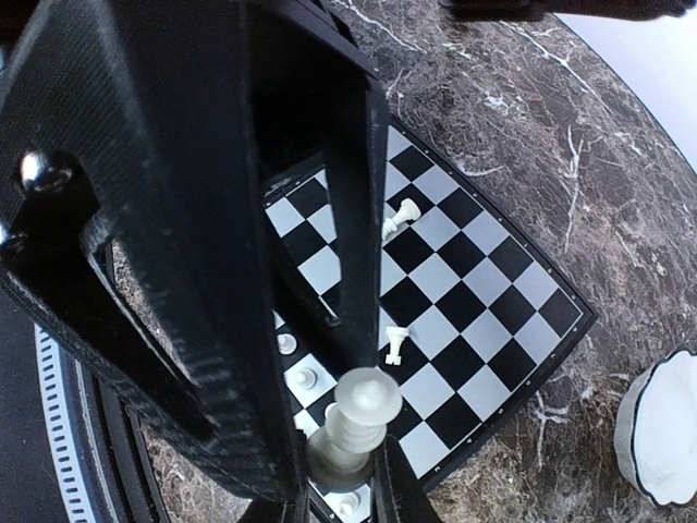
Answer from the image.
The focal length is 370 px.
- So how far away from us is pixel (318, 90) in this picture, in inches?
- Seen from the camera, pixel (318, 90) lies at a depth of 3.6 inches.
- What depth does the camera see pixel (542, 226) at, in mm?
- Looking through the camera, pixel (542, 226) is about 321 millimetres away.
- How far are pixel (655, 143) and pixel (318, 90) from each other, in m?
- Measured in 3D, the distance from pixel (655, 143) to pixel (318, 90) is 0.502 metres.
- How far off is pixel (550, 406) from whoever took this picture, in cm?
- The distance between the lens and pixel (550, 406) is 26.1 centimetres.
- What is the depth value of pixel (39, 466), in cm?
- The range from the camera to pixel (39, 466) is 26.4 centimetres.
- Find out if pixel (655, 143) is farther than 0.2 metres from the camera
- Yep
